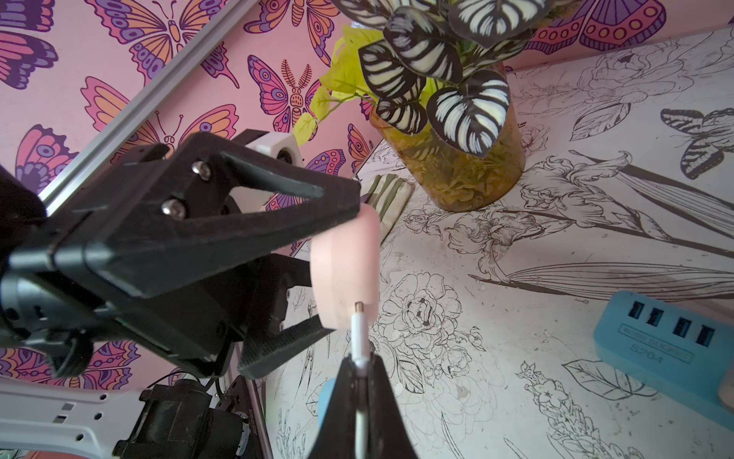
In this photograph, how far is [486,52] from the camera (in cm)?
19.4

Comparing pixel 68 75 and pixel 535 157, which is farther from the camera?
pixel 68 75

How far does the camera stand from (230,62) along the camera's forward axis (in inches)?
21.27

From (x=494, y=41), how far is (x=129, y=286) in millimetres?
186

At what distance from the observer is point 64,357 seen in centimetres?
10.8

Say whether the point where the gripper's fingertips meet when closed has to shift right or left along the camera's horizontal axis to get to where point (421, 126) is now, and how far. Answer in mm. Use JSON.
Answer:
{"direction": "right", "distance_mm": 55}

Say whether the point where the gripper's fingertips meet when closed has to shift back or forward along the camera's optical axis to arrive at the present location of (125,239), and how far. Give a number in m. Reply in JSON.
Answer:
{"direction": "back", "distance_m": 0.023}

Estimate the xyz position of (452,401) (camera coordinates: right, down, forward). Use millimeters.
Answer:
(91, 162, 254)

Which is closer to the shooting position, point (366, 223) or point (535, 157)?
point (366, 223)

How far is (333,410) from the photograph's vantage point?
0.226ft

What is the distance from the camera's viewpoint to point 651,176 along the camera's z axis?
10.12 inches

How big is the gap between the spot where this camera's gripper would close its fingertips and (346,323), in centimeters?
2.0

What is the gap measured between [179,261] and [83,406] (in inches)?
14.52

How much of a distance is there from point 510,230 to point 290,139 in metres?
0.278

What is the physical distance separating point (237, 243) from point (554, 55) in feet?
1.978

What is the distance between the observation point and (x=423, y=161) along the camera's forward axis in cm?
33.3

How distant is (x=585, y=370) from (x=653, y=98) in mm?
306

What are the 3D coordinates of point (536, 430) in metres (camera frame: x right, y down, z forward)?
(0.142, 0.154, 0.207)

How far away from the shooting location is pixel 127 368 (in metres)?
0.573

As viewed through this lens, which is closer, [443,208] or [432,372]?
[432,372]

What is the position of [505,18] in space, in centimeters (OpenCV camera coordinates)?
(7.9, -10.5, 14.0)

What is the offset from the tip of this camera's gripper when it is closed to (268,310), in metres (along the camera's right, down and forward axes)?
(-0.054, -0.005, 0.053)

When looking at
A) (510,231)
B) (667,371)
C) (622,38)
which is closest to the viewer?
(667,371)

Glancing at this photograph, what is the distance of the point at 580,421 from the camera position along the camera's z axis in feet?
0.643

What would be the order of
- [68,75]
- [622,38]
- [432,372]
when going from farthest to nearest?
1. [68,75]
2. [622,38]
3. [432,372]

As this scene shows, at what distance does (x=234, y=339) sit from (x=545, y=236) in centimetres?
31.4

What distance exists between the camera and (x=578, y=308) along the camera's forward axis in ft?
0.767
